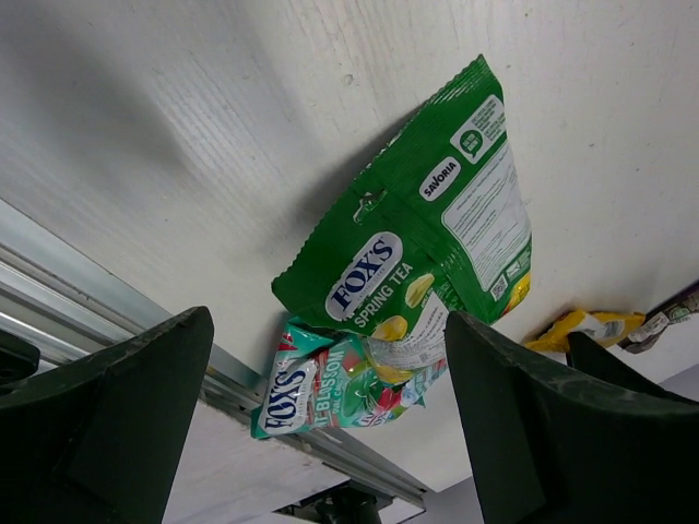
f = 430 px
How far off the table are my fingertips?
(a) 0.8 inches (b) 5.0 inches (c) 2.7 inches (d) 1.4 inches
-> c
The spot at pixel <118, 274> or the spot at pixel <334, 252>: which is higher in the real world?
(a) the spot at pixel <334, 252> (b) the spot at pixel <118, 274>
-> a
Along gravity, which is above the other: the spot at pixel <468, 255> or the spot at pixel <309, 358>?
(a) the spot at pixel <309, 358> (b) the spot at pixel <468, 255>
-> b
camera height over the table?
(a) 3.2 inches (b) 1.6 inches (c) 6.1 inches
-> c
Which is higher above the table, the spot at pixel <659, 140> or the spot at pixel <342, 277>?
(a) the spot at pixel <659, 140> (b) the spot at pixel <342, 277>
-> b
